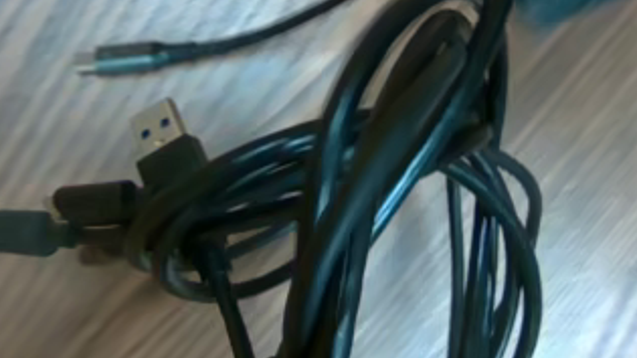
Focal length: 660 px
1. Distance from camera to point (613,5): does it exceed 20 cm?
Yes.
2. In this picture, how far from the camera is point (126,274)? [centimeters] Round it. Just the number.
25
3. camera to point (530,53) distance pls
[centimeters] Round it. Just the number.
27
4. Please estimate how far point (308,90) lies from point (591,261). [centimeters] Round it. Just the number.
14
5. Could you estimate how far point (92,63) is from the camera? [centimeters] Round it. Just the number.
24
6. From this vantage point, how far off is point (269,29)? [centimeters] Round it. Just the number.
25
